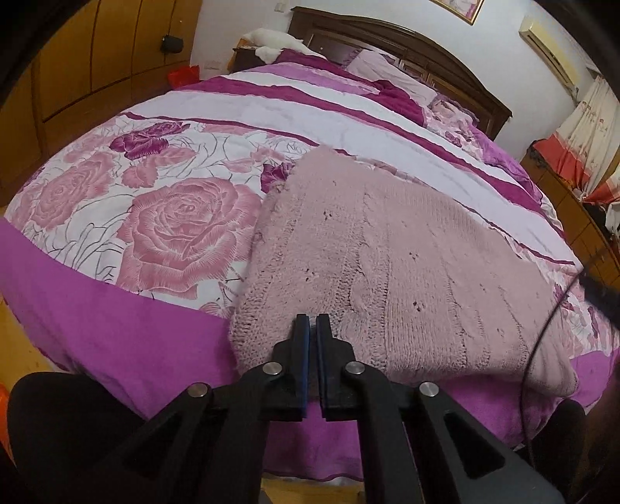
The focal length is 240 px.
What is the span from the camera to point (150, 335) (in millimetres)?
119

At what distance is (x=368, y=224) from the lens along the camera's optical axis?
188 millimetres

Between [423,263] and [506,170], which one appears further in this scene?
[506,170]

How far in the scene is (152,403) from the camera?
0.103m

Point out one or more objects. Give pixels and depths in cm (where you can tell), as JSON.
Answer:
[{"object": "dark wooden headboard", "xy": [406, 46]}, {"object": "wooden cabinet", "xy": [573, 209]}, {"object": "pink knitted garment", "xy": [387, 264], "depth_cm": 16.4}, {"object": "floral bedspread", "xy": [163, 216], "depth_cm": 15.8}]

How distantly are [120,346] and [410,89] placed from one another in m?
1.936

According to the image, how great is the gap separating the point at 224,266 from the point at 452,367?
6.43 inches

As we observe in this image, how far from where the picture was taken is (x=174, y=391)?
11.1cm

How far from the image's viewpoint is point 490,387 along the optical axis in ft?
0.490

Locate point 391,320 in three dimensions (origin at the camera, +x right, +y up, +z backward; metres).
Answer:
(0.049, -0.036, -0.135)

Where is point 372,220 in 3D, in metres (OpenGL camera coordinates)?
(0.053, 0.034, -0.194)

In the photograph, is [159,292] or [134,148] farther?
[134,148]

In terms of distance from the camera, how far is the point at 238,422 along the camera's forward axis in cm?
5.3

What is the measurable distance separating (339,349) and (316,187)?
5.90 inches

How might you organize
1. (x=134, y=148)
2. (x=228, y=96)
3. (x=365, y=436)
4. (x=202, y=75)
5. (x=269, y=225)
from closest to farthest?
(x=365, y=436) < (x=269, y=225) < (x=134, y=148) < (x=228, y=96) < (x=202, y=75)

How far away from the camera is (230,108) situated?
339 millimetres

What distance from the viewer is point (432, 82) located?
131.5 centimetres

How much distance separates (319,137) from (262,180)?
16.7 cm
